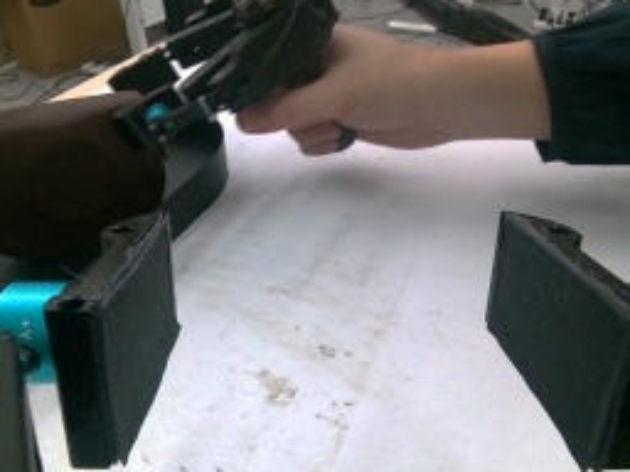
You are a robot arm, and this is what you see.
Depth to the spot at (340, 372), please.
The depth is 9.5 inches.
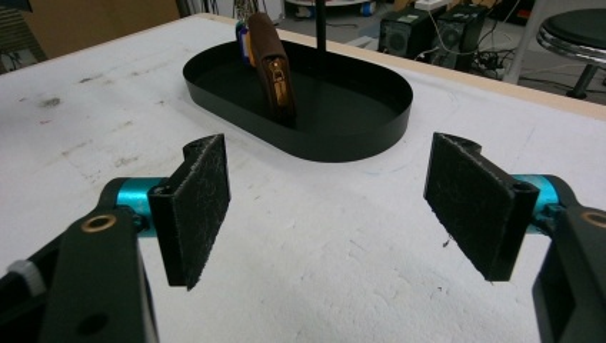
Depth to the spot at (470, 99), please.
The depth is 13.5 inches.
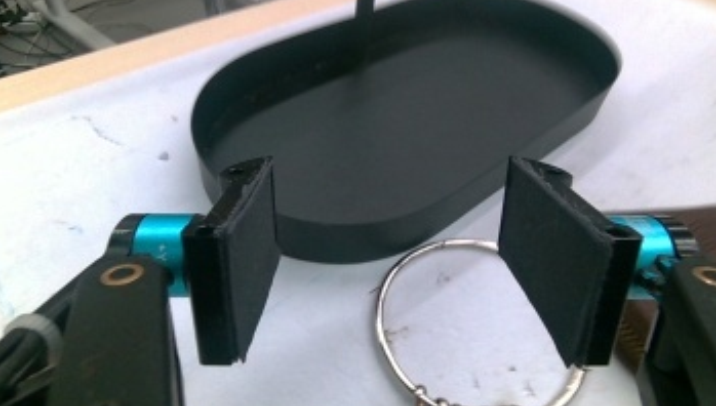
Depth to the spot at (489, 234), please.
The depth is 8.9 inches.
